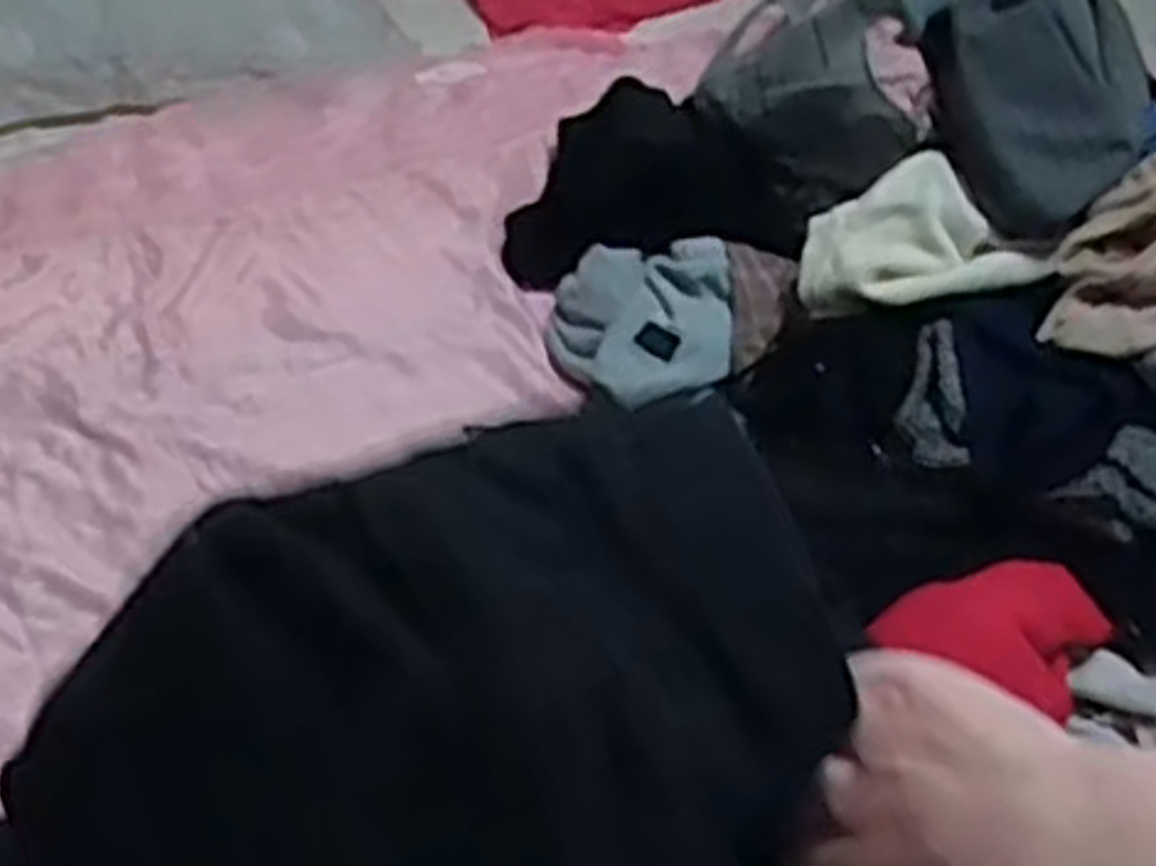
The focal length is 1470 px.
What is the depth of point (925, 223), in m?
1.286
